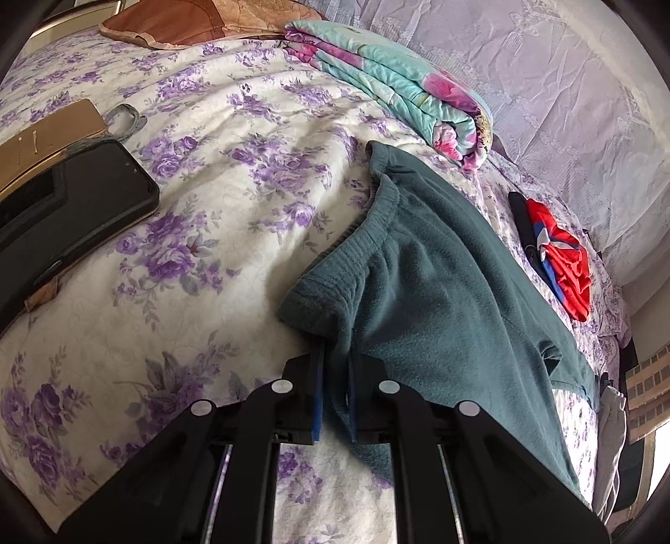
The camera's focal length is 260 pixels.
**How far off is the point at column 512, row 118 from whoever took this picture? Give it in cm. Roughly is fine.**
52 cm

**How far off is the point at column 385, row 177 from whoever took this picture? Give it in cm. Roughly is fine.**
20 cm

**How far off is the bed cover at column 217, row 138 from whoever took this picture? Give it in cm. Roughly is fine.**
15 cm

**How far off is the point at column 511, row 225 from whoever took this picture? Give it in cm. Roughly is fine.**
39 cm

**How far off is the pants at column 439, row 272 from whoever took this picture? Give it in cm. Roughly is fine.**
15 cm

